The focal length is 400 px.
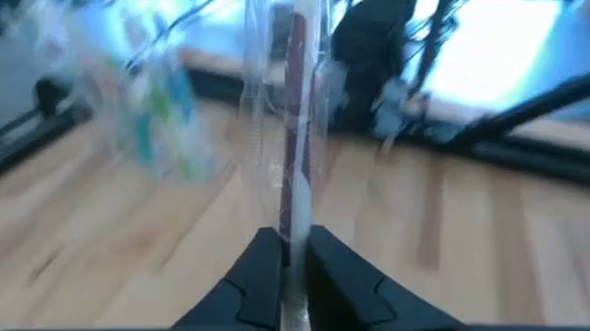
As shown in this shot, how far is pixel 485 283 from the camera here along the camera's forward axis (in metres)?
0.392

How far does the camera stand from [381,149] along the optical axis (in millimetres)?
561

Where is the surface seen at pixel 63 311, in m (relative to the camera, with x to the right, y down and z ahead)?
(-0.193, 0.123, 0.316)

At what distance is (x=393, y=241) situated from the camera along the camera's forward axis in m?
0.424

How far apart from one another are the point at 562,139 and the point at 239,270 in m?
0.652

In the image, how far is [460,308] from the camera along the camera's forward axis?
367 millimetres

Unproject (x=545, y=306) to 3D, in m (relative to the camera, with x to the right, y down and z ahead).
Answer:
(0.223, 0.127, 0.379)

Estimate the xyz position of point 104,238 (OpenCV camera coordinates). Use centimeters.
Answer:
(-19.0, 7.3, 38.5)

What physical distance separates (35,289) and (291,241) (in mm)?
336

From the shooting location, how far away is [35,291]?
0.327m

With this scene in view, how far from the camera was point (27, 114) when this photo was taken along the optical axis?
2.031 m

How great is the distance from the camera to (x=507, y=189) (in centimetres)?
51.6

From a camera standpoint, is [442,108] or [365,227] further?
[442,108]

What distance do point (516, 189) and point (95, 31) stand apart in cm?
51.5

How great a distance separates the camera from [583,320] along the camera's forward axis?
0.371 metres

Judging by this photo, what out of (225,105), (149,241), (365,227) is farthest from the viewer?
(225,105)

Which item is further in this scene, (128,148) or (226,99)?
(226,99)

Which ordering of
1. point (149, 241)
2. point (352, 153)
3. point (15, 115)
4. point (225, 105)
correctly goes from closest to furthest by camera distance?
point (149, 241) < point (352, 153) < point (225, 105) < point (15, 115)

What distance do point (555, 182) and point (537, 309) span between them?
8.83 inches

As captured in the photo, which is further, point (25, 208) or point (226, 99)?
point (226, 99)

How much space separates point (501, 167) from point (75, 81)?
0.536m

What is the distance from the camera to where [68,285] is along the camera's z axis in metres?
0.337

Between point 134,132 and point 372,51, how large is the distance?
1.014 ft
